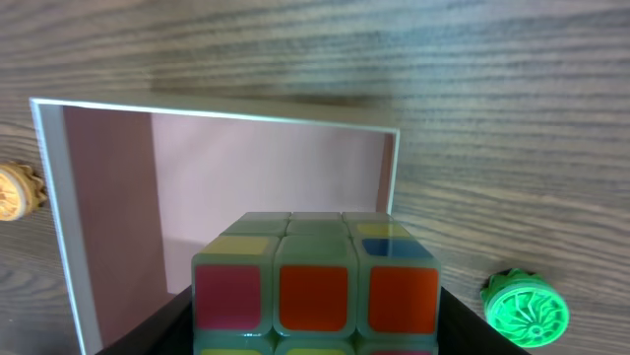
For the fingertips, which is closer: the colourful puzzle cube seen at column 399, row 267 or the green disc?
=> The colourful puzzle cube.
